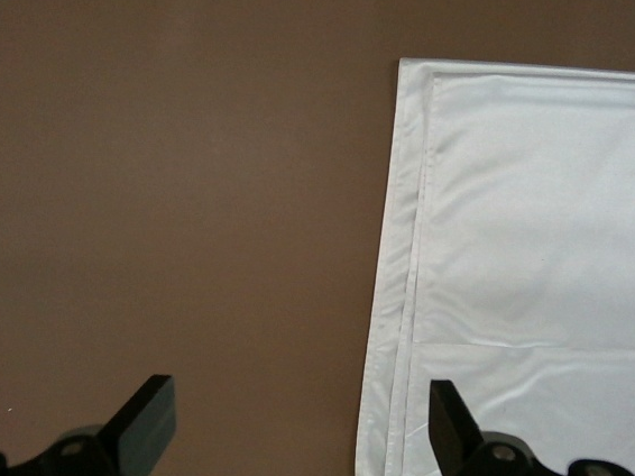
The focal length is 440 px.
(1) Let me know the depth of the surface at (386, 23). (in m) Round it.
Solution: Around 0.55 m.
(2) which one is more distant the surface at (489, 465) or the surface at (310, 261)
Solution: The surface at (310, 261).
(3) What's the spatial distance between the surface at (489, 465) and the surface at (139, 176), in m? Round it.
Solution: Around 0.59 m.
